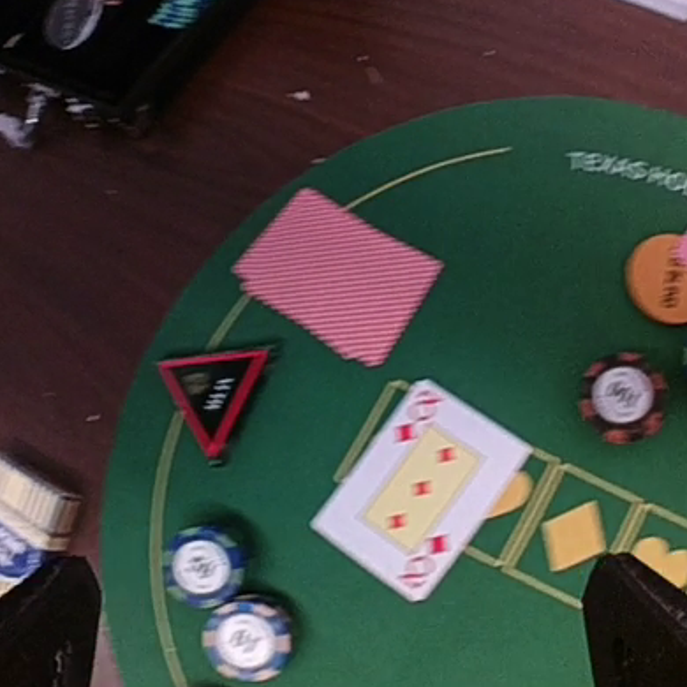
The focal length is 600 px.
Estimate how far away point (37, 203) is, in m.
0.397
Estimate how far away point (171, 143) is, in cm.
38.5
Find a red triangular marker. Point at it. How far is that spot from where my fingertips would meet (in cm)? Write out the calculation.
Where the fingertips would meet: pixel (342, 602), depth ≈ 9.2 cm
Red triangular marker: pixel (208, 384), depth ≈ 29.7 cm
Forward = object depth - fingertip depth = 29.7 - 9.2 = 20.5 cm
Right of the fingertips ≈ -6.5 cm
Down from the fingertips ≈ -0.3 cm
Distance = sqrt(forward^2 + right^2 + down^2) = sqrt(20.5^2 + (-6.5)^2 + (-0.3)^2) = 21.5 cm
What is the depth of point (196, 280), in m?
0.336
